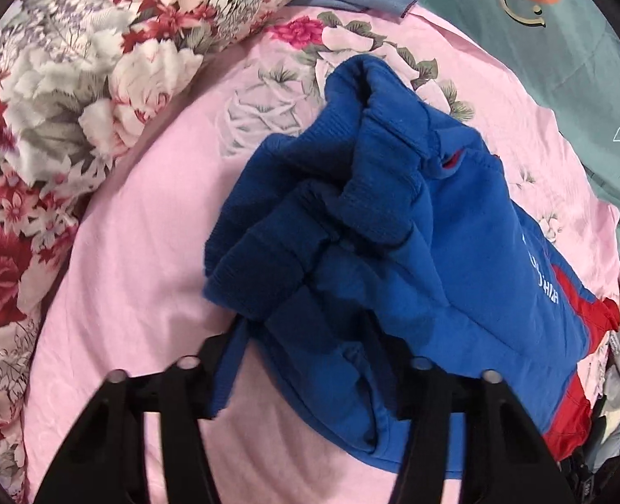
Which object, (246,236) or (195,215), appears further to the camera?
(195,215)

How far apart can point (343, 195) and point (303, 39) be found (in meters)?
0.20

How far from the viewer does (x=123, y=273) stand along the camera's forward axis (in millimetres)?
114

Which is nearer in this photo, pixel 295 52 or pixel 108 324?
pixel 108 324

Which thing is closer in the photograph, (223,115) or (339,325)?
(339,325)

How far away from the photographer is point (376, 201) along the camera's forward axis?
8.9 cm

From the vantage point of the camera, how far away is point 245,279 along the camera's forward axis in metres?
0.10

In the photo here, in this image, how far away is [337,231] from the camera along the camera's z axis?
99 millimetres

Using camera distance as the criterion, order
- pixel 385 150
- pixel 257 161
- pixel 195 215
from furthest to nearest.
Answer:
pixel 195 215, pixel 257 161, pixel 385 150

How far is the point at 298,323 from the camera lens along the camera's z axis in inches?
3.95

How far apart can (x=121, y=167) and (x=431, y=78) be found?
26.6 centimetres

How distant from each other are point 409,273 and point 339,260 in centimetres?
3.0

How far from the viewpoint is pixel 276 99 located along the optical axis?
15.3cm

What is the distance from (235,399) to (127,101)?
169 millimetres

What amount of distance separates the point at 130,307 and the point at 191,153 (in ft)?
0.32

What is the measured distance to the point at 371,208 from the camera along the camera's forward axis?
0.09 m

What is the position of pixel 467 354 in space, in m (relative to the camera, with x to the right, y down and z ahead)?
(0.098, 0.063, 0.125)

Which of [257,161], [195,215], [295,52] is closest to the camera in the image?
[257,161]

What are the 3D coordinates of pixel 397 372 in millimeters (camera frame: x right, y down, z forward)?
(29, 40, 74)

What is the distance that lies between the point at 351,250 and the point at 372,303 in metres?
0.02

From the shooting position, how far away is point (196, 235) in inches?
5.04

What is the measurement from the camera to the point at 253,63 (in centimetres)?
15.9

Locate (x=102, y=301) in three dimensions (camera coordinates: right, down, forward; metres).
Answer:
(-0.117, 0.029, 0.106)
